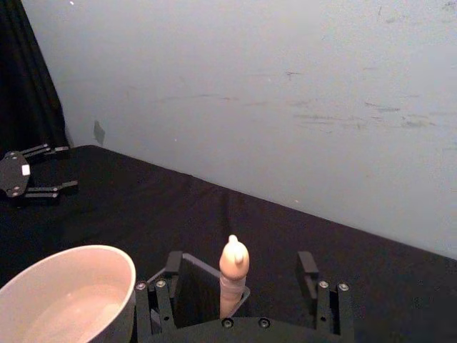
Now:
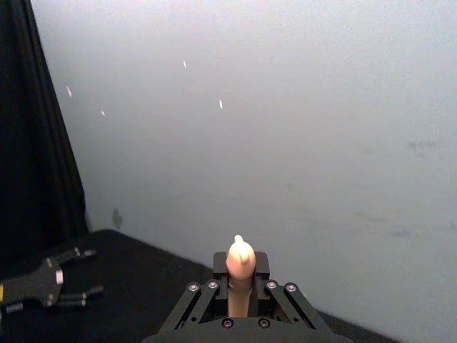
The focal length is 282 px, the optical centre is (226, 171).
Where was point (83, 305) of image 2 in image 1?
[54, 197]
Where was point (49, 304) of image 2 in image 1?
[15, 194]
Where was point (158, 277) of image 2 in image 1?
[142, 185]
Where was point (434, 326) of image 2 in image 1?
[431, 224]
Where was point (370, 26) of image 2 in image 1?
out of view
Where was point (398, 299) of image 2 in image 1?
[397, 199]
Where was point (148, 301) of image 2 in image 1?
[131, 206]
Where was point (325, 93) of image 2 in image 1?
out of view
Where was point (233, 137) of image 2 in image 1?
[227, 18]
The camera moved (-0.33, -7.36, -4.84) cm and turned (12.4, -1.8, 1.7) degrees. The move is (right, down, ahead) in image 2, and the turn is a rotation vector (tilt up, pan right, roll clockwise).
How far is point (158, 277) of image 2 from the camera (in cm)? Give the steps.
In image 1: (142, 185)
Lens distortion: small
Without the rotation = (142, 185) rotated by (-12.4, 1.8, -1.7) degrees = (150, 250)
Shift in y = 250 - 277 = -27 px
Pixels from centre = 250 - 171 = 79 px
Depth = (focal length * move down - pixels from centre * move ahead) / shift = (282 * (-7.36) - 79 * (-4.84)) / (-27) = (-2075.52 - (-382.36)) / (-27) = -1693.16 / (-27) = 62.7 cm
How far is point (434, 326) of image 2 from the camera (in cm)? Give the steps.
In image 1: (431, 224)
Lens distortion: small
Without the rotation = (431, 224) rotated by (-12.4, 1.8, -1.7) degrees = (462, 286)
Shift in y = 286 - 326 = -40 px
Pixels from centre = 286 - 171 = 115 px
Depth = (focal length * move down - pixels from centre * move ahead) / shift = (282 * (-7.36) - 115 * (-4.84)) / (-40) = (-2075.52 - (-556.6)) / (-40) = -1518.92 / (-40) = 38.0 cm
